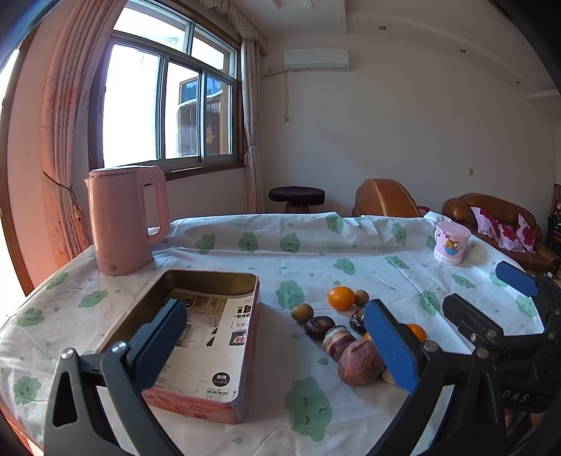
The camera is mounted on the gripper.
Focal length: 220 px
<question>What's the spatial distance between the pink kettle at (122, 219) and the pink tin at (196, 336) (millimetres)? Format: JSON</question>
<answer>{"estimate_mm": 278}</answer>
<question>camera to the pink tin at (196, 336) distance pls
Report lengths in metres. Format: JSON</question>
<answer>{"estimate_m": 0.240}</answer>
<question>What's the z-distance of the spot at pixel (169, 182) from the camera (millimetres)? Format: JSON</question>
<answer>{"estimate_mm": 1337}</answer>
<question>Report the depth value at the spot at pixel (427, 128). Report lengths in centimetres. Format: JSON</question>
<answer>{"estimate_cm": 184.8}</answer>
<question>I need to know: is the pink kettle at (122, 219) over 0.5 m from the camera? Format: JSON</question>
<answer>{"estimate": false}</answer>
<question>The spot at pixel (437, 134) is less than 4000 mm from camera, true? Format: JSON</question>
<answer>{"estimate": true}</answer>
